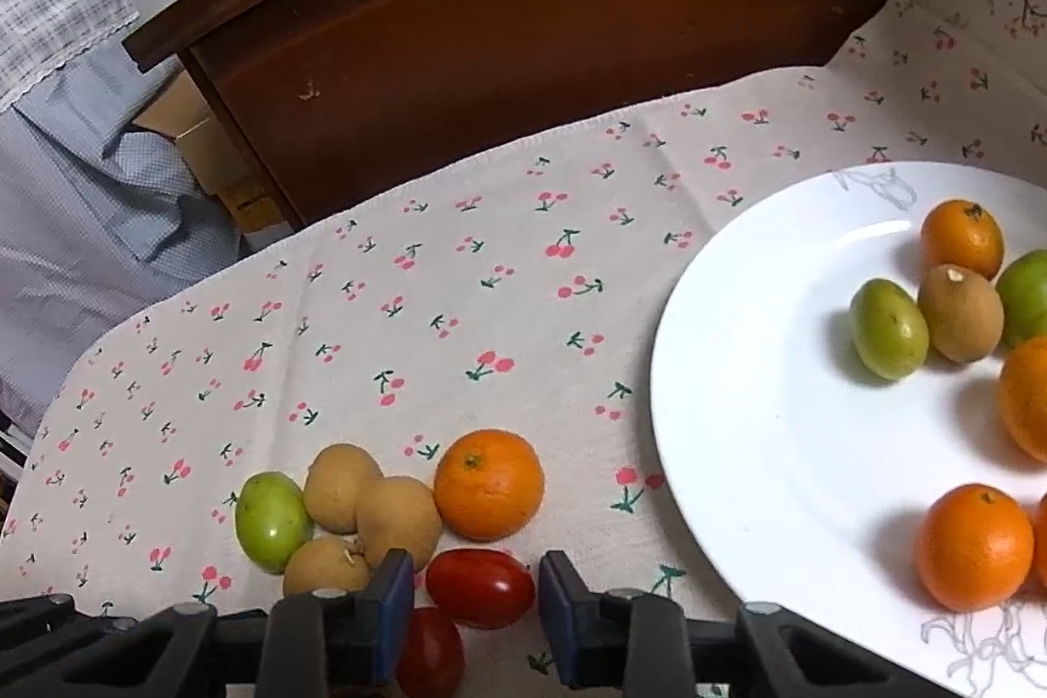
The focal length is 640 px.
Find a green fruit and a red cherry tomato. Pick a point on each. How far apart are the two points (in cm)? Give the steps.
Green fruit: at (890, 334), depth ≈ 14.8 cm
Red cherry tomato: at (483, 587), depth ≈ 16.1 cm
Difference across the image ≈ 13.2 cm
Depth difference = 16.1 - 14.8 = 1.3 cm
Straight-line distance = √(difference across the image² + depth difference²) = √(13.2² + 1.3²) = 13.3 cm
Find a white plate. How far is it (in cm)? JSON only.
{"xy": [805, 472], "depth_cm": 15.4}
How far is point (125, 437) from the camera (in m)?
0.309
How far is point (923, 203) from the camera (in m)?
0.185
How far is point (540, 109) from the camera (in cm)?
34.5
